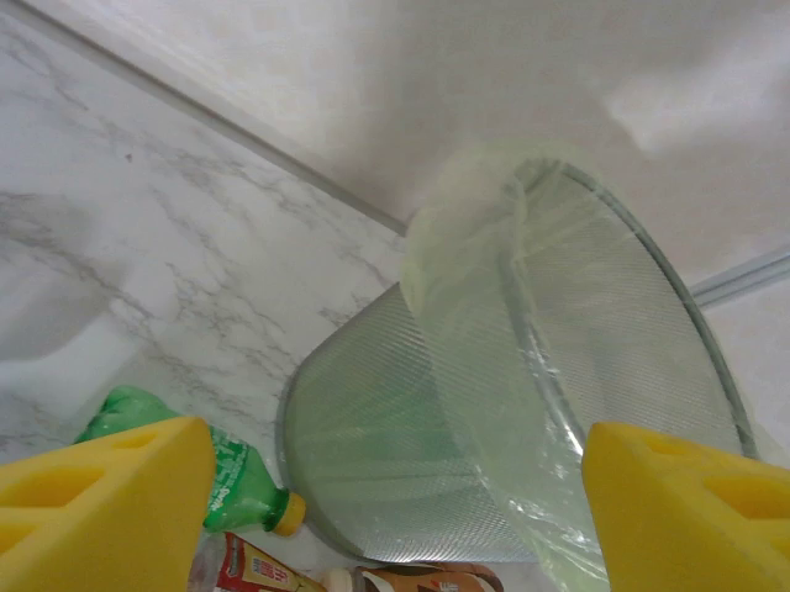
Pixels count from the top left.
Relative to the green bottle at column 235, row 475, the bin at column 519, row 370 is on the right in the image.
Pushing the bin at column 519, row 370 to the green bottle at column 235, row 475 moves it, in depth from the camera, farther
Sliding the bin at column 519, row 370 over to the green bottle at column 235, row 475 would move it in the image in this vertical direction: down.
